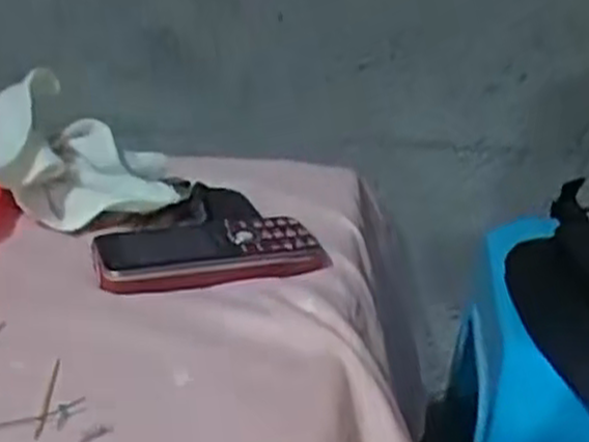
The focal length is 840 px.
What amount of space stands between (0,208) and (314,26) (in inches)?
16.78

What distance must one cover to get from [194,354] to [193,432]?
5.3cm

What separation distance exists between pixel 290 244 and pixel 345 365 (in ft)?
0.332

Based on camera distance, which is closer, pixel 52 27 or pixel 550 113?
pixel 52 27

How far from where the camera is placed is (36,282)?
43.8 cm

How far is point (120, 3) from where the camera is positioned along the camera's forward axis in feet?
2.022

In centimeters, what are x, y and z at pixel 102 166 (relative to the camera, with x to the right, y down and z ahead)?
(-12.0, -3.4, 51.9)

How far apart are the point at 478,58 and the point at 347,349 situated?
0.555 m

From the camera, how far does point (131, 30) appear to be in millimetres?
687

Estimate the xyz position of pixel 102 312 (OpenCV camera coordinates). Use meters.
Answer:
(-0.095, 0.045, 0.410)

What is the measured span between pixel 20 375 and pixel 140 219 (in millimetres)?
168

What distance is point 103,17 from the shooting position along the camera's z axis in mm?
653

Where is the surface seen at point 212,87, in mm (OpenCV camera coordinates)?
(-89, -144, 904)

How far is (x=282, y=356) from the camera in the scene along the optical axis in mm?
389

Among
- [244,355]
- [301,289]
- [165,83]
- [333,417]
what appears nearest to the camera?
[333,417]

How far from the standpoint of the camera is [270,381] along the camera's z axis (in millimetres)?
372

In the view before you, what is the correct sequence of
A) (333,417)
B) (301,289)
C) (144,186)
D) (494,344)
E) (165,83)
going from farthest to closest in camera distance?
(165,83) → (494,344) → (144,186) → (301,289) → (333,417)

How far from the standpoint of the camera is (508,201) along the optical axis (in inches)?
36.64

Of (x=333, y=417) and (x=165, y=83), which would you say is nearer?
(x=333, y=417)

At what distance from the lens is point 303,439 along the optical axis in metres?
0.331

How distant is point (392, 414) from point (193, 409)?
8.7 centimetres

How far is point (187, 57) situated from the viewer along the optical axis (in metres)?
0.792

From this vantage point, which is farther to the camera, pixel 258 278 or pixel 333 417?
pixel 258 278
